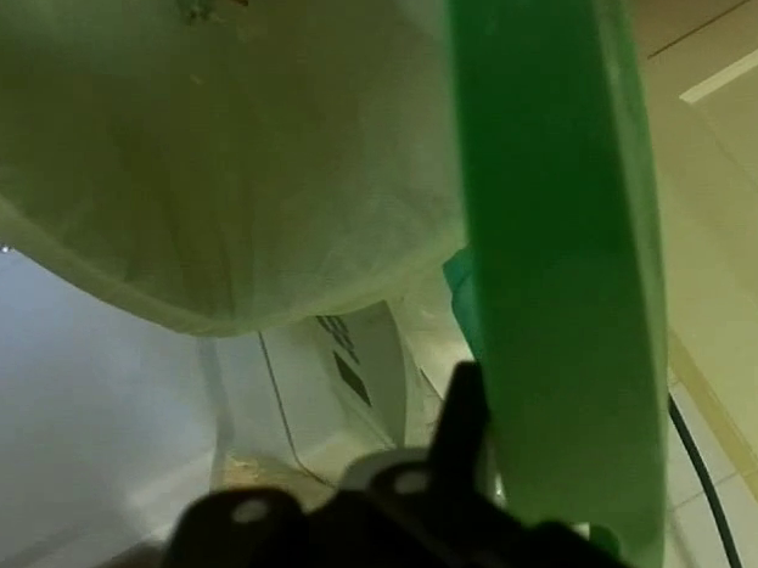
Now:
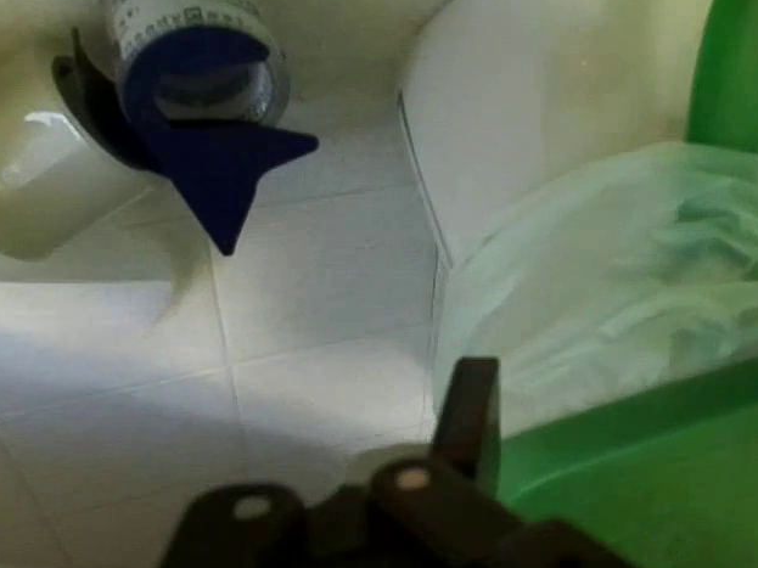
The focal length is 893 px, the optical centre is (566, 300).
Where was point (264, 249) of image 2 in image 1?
out of view
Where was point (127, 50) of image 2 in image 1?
out of view
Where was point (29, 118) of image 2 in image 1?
out of view
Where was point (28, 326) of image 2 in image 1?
out of view
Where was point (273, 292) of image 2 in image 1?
out of view
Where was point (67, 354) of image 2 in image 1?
out of view
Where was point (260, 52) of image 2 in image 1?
out of view
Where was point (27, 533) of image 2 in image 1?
out of view
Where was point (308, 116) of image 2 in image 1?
out of view
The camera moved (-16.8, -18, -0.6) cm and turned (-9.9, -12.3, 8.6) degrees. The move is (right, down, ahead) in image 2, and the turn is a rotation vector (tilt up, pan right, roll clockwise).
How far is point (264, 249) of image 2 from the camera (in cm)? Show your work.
In image 1: out of view, so can't triangulate
Depth ≈ 39.9 cm
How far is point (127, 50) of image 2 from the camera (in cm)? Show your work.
In image 1: out of view, so can't triangulate
Depth ≈ 25.9 cm
